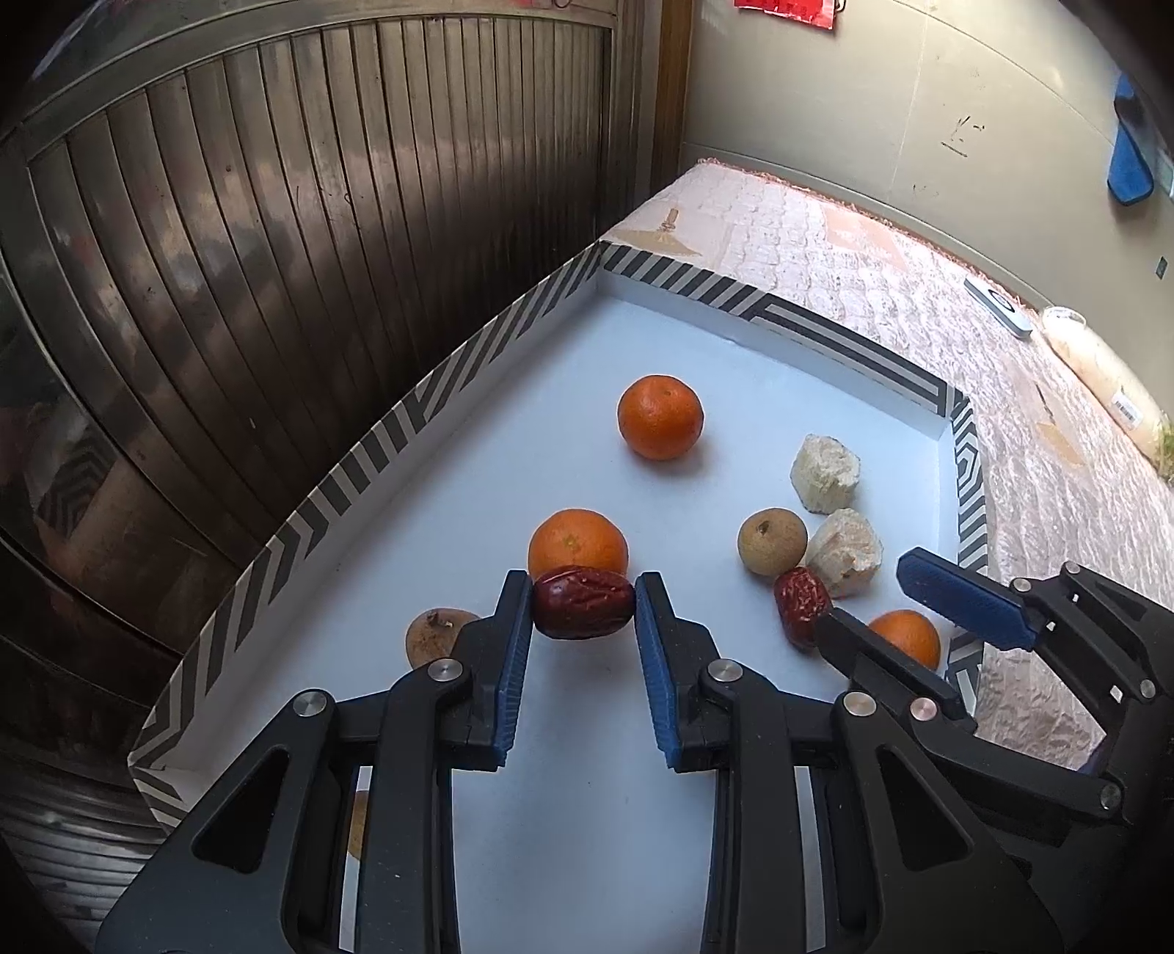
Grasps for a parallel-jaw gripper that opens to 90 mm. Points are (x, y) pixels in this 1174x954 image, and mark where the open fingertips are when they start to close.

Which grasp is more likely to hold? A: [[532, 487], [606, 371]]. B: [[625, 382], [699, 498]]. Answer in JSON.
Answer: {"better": "B", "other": "misses"}

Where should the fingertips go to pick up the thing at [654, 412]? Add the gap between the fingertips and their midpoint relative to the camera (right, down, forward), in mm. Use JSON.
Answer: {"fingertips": [[591, 420], [722, 451]], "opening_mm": 55, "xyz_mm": [31, -18, 181]}

